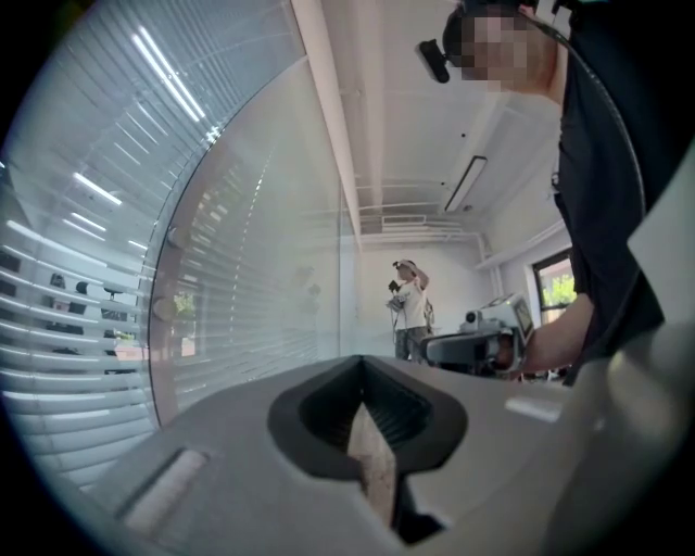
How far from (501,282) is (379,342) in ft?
9.67

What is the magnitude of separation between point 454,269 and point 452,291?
50.9cm

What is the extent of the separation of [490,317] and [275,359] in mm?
489

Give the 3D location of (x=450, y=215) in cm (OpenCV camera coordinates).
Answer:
(224.0, -137.0, 332.9)

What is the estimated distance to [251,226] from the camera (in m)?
0.35

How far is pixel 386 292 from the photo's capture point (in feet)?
11.10

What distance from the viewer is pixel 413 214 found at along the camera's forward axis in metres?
3.50

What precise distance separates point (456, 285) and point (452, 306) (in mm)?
498

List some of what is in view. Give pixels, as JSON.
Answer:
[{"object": "blinds", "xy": [110, 273]}, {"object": "standing person", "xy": [409, 310]}]

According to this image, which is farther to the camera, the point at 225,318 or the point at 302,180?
the point at 302,180

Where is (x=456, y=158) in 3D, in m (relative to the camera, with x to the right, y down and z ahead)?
(1.710, -1.931, 2.086)

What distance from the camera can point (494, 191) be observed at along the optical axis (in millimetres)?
2481

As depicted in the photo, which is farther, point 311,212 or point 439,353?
point 311,212

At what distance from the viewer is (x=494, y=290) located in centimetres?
299.3

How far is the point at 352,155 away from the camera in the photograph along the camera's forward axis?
7.442 feet

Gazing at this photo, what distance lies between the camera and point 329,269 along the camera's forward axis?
103.9 centimetres

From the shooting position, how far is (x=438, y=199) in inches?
121.47
